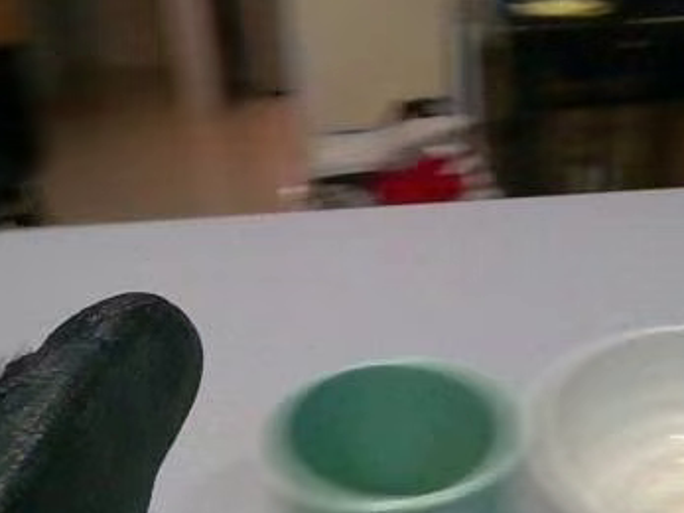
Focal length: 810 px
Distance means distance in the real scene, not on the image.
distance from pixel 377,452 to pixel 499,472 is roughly 0.063 m
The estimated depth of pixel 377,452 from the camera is 0.298 m.
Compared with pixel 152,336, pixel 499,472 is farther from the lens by 0.158 m.
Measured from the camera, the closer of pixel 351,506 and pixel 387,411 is pixel 351,506.
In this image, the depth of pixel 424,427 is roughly 0.292 m.
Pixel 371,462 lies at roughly 0.298 m from the camera.
